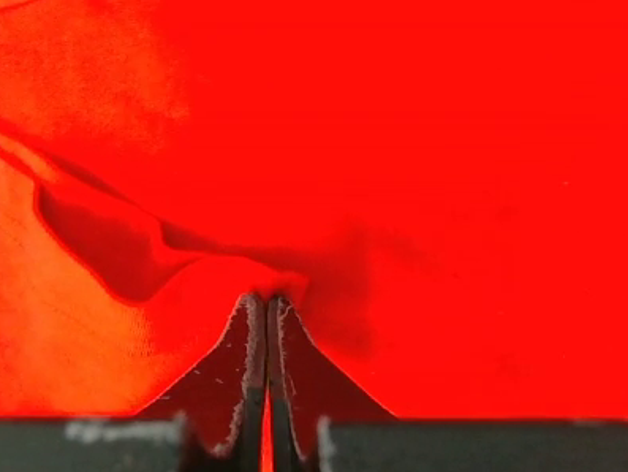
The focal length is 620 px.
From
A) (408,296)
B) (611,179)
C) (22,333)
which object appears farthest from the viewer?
(22,333)

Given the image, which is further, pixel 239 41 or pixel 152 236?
pixel 152 236

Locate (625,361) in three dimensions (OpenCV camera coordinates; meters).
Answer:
(0.067, 0.027, 0.138)

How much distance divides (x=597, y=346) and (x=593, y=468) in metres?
0.115

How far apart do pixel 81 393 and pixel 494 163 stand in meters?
0.134

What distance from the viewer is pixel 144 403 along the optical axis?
0.564ft

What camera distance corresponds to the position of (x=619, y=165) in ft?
0.412

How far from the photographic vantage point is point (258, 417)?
0.081m

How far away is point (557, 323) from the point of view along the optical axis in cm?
14.0

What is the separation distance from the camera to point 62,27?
153 millimetres

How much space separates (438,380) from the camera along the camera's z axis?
15.5cm

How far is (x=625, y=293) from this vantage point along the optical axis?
133 millimetres

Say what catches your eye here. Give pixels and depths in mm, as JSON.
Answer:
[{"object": "red shirt", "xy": [521, 83], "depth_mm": 127}]

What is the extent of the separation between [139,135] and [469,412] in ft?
0.350

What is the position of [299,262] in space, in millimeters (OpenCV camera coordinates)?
(-4, 7, 155)

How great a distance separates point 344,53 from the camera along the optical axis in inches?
5.45

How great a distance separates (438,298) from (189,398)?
3.06 inches

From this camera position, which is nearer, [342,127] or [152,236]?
[342,127]
